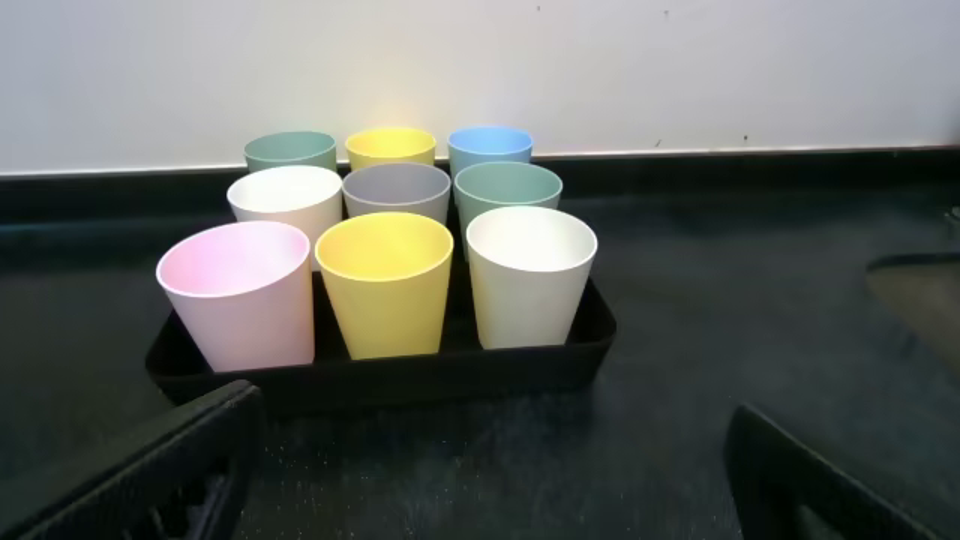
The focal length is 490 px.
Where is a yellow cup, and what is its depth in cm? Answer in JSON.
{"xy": [384, 249], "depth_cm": 33.2}
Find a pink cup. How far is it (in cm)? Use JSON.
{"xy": [234, 272], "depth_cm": 31.2}
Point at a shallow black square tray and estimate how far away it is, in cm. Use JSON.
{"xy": [341, 383], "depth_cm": 27.8}
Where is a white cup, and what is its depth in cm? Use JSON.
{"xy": [531, 245], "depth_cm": 34.6}
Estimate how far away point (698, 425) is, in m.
0.290
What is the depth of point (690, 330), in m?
0.371
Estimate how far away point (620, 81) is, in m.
0.505
